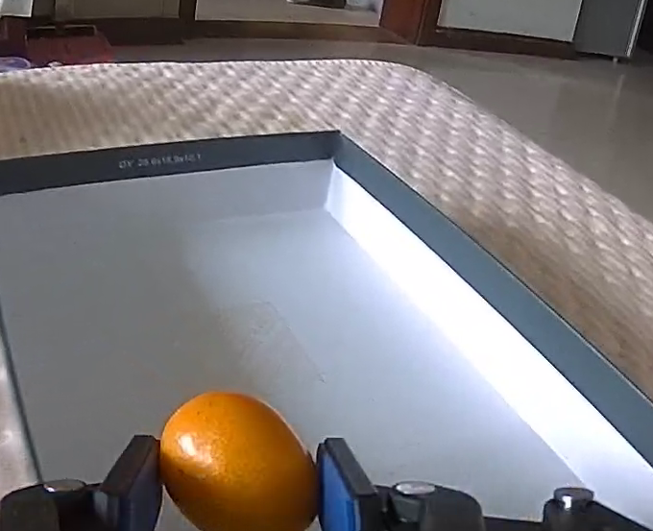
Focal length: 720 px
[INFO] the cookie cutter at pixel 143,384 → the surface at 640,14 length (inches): Not in view.
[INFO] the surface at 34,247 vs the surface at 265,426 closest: surface at 265,426
